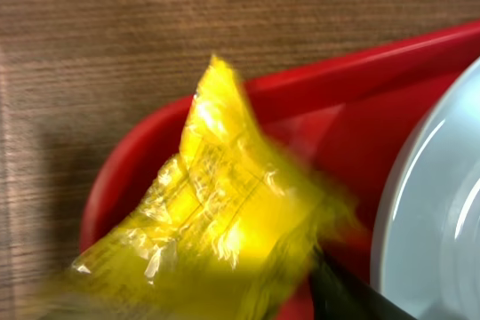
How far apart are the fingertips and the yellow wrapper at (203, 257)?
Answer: approx. 2.0 cm
